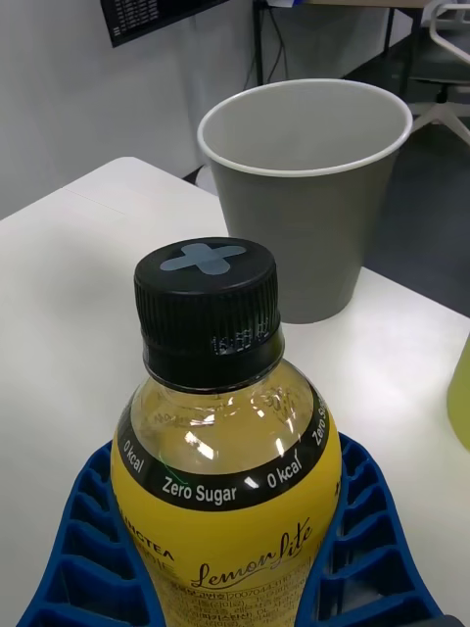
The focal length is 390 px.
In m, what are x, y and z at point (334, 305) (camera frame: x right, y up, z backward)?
(0.129, 0.014, -0.483)

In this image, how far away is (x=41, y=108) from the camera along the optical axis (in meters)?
1.446

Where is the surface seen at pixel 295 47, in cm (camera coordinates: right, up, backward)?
(37.7, 158.7, -224.5)

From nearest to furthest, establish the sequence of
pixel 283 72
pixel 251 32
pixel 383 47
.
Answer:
pixel 251 32 → pixel 283 72 → pixel 383 47

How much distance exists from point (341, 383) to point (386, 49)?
11.321ft

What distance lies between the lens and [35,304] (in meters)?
0.587

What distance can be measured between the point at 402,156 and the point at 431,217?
0.566 m

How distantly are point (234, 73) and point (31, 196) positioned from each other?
1.247 metres

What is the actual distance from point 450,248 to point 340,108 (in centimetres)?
133.7

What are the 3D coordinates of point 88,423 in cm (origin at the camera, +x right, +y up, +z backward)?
(-16.5, -12.4, -44.5)

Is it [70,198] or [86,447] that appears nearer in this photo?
[86,447]

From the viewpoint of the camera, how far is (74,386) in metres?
0.481

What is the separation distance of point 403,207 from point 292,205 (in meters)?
1.644

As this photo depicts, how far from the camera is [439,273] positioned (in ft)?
4.787

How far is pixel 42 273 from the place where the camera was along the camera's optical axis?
2.075 ft

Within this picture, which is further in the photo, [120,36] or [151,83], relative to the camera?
[151,83]

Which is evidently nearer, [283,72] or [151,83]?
[151,83]

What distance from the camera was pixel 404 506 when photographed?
13.83 inches

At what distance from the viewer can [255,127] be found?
1.521ft

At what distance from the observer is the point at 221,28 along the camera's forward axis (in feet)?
6.064

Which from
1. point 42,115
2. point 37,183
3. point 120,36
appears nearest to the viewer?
point 120,36

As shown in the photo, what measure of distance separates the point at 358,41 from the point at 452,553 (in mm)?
3281

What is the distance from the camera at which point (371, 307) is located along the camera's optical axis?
507 mm
